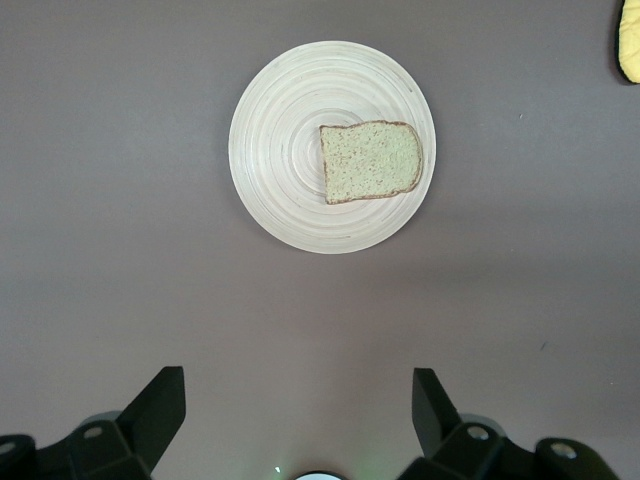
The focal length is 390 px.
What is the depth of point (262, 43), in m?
0.578
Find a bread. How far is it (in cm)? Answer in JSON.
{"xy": [372, 159], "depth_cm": 56.5}
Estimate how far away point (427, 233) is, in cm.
62.2
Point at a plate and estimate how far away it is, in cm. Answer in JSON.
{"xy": [318, 84], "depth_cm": 56.4}
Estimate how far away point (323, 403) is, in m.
0.682
